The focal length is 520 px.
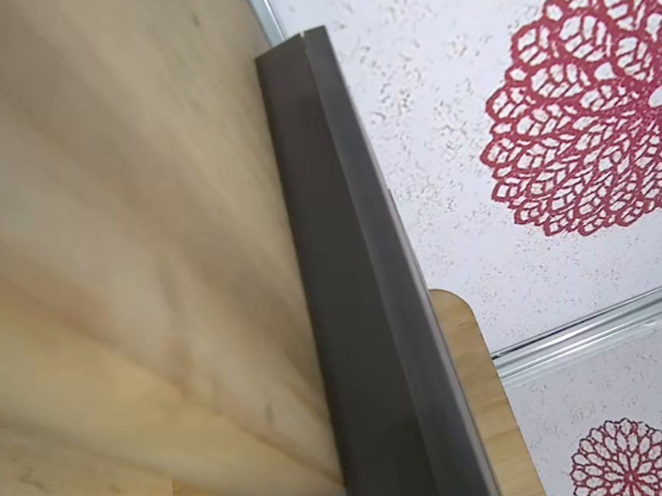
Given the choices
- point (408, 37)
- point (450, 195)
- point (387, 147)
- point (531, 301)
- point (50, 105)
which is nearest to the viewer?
point (50, 105)

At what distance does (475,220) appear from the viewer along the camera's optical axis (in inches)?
22.64

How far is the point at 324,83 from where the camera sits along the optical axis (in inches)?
6.75

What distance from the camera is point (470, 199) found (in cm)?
55.1

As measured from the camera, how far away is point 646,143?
527 millimetres

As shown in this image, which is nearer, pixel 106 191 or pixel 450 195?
pixel 106 191

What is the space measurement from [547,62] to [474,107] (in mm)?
70

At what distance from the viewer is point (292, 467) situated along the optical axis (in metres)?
0.087

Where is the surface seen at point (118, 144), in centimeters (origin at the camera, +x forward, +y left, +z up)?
(7.2, 2.5, 1.1)

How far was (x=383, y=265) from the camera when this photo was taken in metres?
0.123

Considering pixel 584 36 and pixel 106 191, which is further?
pixel 584 36

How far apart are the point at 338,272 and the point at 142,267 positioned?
66mm

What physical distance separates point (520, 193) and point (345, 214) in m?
0.468

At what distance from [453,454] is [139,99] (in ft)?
0.247

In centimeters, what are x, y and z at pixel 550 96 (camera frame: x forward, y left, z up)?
(46.9, -20.2, 12.9)

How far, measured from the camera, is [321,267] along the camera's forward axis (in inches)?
5.13

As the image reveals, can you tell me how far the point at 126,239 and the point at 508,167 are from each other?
511 mm

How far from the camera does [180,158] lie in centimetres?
9.3

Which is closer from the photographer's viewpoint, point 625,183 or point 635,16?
point 635,16

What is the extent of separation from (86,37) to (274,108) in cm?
9.8

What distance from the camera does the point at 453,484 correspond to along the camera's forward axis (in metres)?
0.089

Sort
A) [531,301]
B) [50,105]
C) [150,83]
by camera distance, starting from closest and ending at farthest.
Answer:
[50,105], [150,83], [531,301]

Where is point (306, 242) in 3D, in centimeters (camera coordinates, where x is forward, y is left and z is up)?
(13.7, 0.5, 0.0)
